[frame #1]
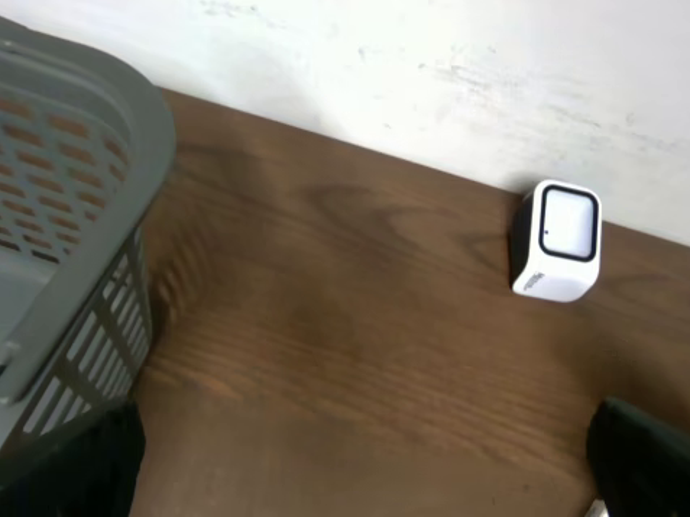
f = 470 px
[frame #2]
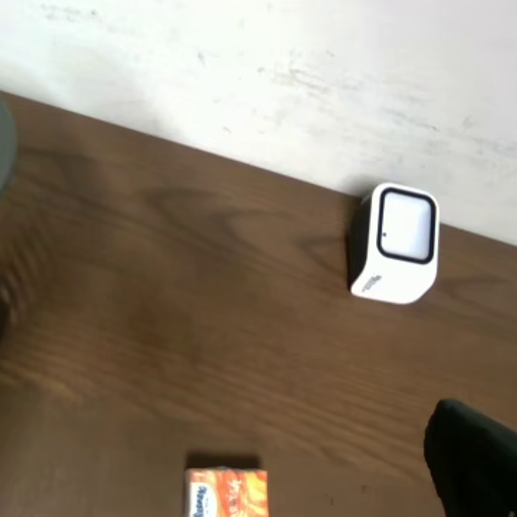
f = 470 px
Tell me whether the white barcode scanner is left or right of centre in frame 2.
right
